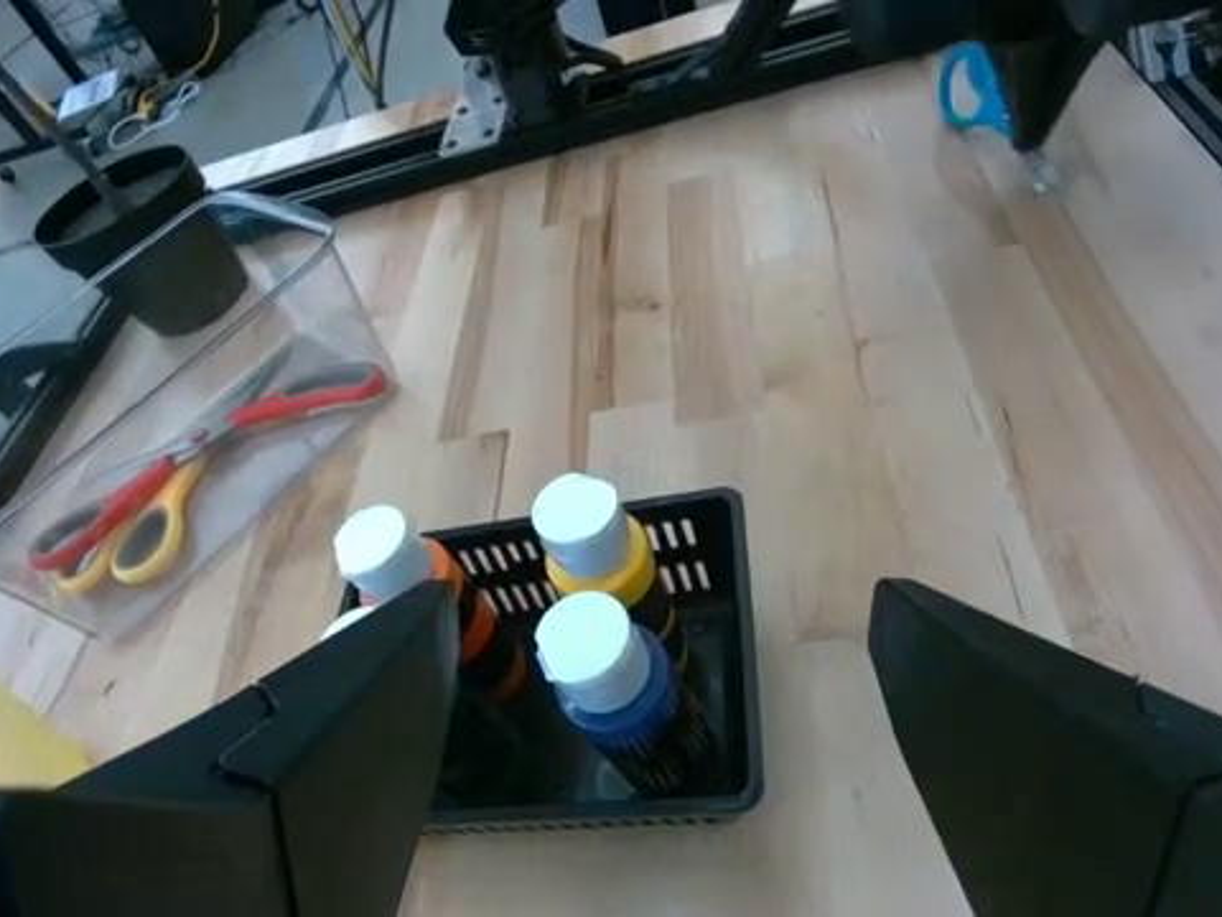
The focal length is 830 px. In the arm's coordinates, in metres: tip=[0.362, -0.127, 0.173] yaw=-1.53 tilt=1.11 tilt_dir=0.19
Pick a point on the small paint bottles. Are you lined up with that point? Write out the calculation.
Small paint bottles: pixel (579, 533)
Where the gripper would land if it went straight down: below the image
Offset right in the image ≈ -0.041 m
Offset up in the image ≈ 0.087 m
Image right, in the arm's axes = (cos(yaw), sin(yaw)) = (cos(-1.53), sin(-1.53)) = (0.041, -0.999)
Image up, in the arm's axes = (-sin(yaw), cos(yaw)) = (0.999, 0.041)
Move = offset right · image right + offset up · image up = -0.041 · (0.041, -0.999) + 0.087 · (0.999, 0.041) = (0.085, 0.045) m
Goal = tip + move = (0.362, -0.127) + (0.085, 0.045) = (0.447, -0.082) m
Distance to move = √(0.085² + 0.045²) = 0.096 m
Lined up (within 0.02 m)? 0.096 ≥ 0.02, so no
